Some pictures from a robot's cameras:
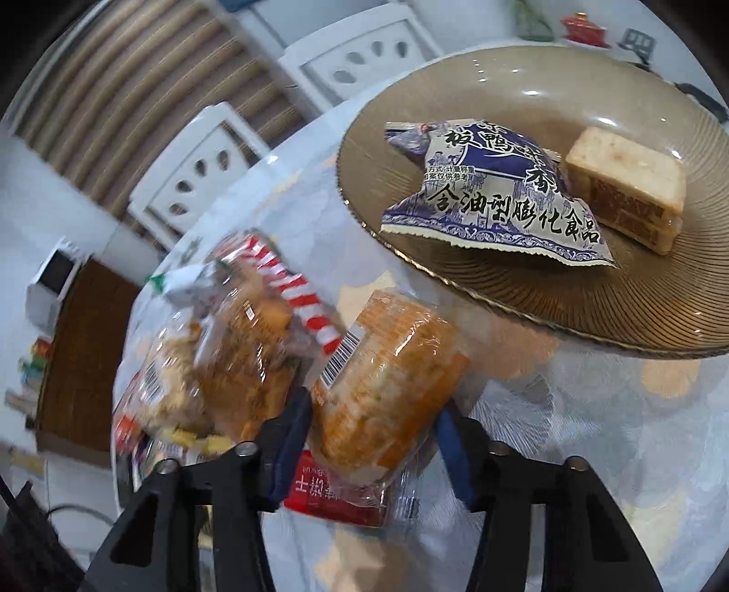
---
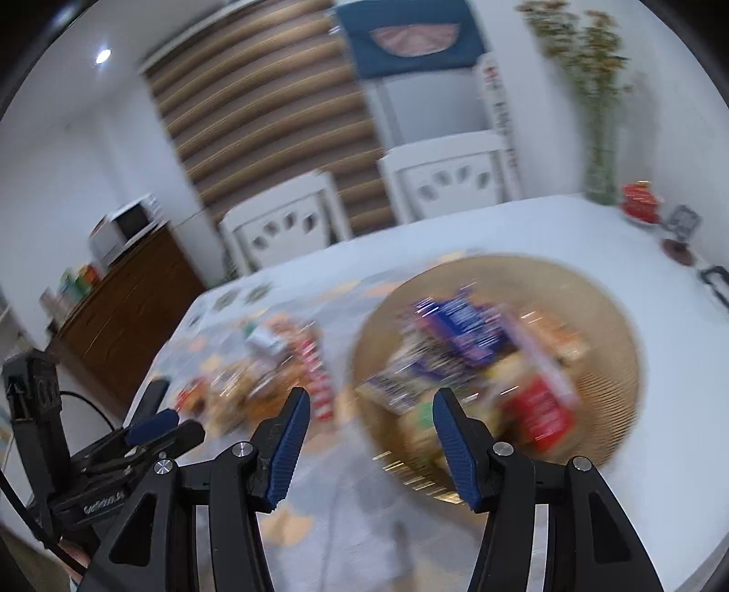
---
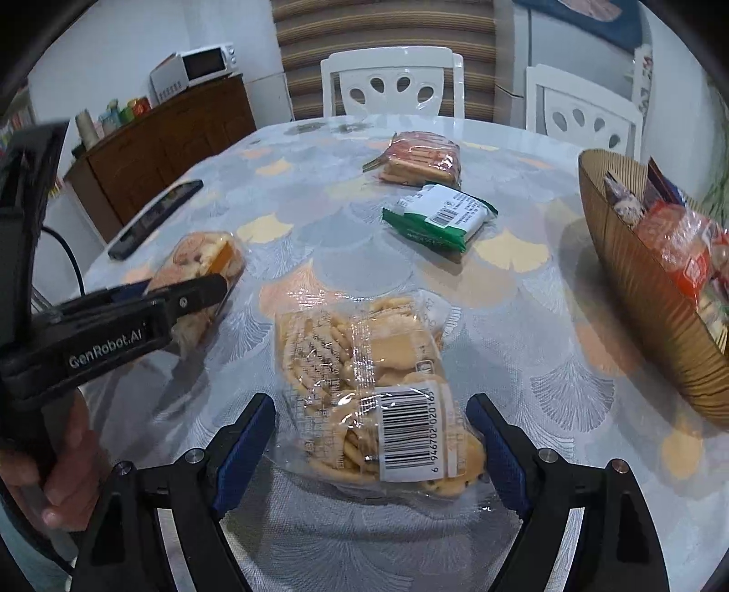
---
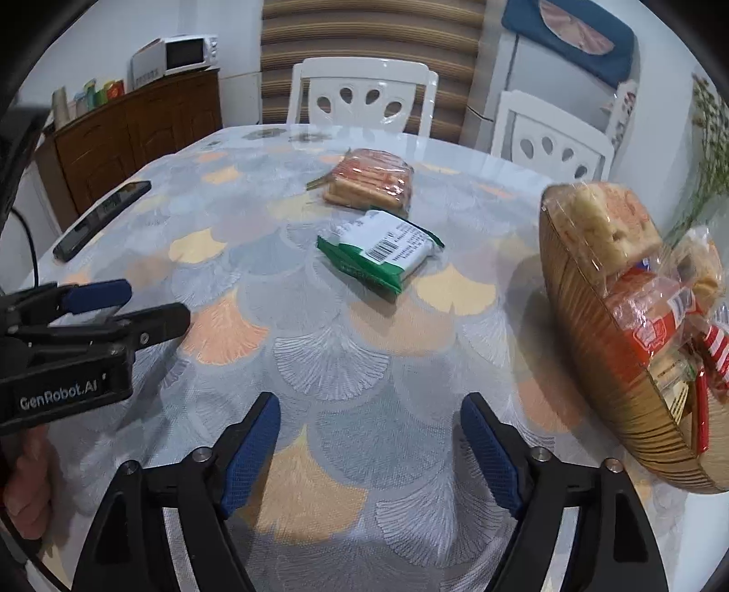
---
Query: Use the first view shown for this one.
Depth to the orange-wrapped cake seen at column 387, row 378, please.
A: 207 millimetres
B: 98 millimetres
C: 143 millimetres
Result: B
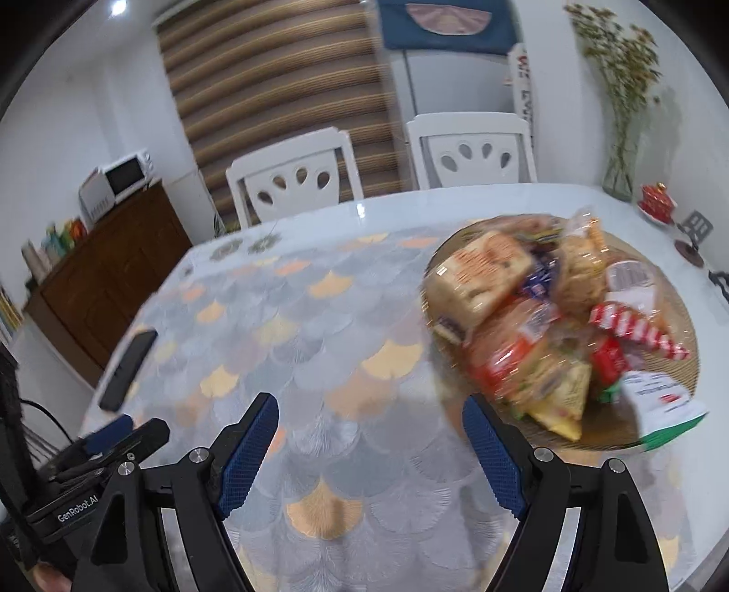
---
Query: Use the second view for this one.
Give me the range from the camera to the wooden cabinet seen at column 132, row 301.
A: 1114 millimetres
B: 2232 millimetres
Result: A
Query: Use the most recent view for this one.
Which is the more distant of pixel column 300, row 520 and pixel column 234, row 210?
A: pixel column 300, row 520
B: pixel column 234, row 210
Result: B
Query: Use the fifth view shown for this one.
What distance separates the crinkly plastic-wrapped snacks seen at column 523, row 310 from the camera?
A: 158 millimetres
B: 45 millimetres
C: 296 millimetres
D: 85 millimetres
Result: A
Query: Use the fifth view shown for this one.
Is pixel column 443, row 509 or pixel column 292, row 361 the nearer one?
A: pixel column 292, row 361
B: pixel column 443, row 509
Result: B
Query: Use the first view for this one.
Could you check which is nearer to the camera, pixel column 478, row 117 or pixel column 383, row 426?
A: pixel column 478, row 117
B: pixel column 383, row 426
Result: B
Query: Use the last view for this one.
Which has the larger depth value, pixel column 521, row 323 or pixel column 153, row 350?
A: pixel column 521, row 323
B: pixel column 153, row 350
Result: B
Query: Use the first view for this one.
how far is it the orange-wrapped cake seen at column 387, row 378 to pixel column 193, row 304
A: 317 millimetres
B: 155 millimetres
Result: B
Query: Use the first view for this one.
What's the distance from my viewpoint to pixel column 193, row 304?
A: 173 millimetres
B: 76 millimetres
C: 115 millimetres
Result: A
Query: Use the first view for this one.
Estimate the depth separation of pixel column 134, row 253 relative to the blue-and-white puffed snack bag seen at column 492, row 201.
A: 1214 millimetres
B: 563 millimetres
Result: A
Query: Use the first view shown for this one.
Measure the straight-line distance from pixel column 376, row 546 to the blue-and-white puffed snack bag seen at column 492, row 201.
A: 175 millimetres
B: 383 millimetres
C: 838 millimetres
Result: A
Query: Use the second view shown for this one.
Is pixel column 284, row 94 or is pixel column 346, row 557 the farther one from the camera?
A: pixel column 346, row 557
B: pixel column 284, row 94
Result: B
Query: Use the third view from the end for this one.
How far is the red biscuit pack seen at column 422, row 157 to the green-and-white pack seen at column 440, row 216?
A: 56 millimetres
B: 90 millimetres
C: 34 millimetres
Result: B
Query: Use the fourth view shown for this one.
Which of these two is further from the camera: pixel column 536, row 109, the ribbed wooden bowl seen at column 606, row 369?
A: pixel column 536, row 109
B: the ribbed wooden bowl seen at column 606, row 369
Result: A
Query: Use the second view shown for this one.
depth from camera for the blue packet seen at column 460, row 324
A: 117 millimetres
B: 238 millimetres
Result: B
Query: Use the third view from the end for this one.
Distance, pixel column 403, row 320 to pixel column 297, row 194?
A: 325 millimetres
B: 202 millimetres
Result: B
